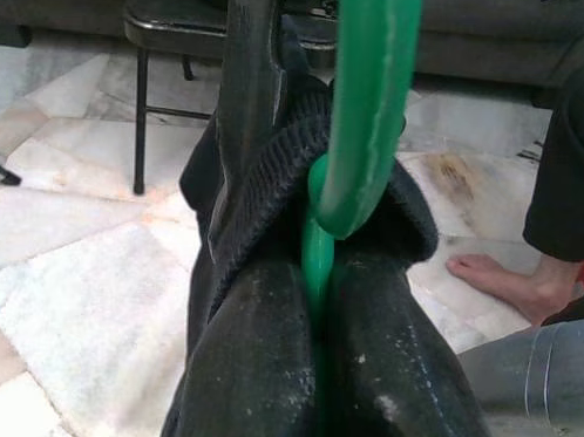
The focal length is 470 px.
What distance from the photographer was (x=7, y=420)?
0.69 metres

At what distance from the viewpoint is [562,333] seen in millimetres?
289

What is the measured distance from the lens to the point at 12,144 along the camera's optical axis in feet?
3.31

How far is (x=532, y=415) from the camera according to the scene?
0.922ft

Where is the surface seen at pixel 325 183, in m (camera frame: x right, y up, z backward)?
(0.004, 0.005, -0.062)

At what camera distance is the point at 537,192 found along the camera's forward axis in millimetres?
800

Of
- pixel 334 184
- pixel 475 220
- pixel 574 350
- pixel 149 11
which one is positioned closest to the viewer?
pixel 334 184

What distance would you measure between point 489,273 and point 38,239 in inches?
34.40

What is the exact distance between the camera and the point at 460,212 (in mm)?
1050

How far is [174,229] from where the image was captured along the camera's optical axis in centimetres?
94.2

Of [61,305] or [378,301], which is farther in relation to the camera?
[61,305]

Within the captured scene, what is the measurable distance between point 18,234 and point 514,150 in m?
1.14

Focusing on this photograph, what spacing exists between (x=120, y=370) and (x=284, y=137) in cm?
78.7

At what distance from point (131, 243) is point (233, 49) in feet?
2.77

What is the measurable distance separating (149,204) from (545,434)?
2.736 ft

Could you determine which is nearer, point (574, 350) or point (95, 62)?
point (574, 350)

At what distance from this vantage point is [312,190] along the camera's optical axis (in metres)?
0.07

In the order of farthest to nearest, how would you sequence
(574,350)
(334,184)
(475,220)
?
(475,220)
(574,350)
(334,184)

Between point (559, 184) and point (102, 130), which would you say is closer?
point (559, 184)

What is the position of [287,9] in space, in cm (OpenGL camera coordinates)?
(-0.1, 6.2, -13.9)

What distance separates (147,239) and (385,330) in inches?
35.72

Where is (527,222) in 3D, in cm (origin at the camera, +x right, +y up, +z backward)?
(40.4, -0.6, -82.8)

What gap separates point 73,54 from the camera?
1206mm
